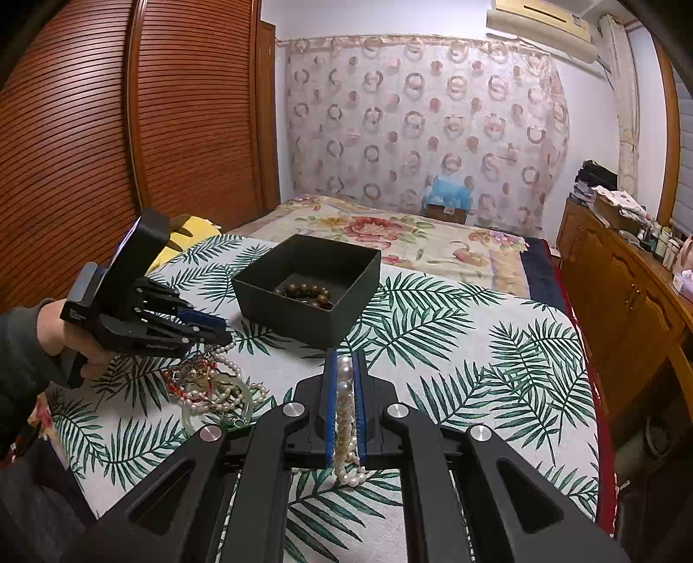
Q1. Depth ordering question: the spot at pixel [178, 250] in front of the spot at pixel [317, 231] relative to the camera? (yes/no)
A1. yes

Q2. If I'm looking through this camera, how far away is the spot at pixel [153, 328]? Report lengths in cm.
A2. 17.9 cm

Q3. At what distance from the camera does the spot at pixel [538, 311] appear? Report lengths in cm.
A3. 29.9 cm

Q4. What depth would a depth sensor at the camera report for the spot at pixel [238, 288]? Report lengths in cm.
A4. 27.6 cm

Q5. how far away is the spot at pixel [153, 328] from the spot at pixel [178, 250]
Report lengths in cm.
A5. 62.7 cm

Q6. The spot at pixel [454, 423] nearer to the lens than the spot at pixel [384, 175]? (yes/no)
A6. yes

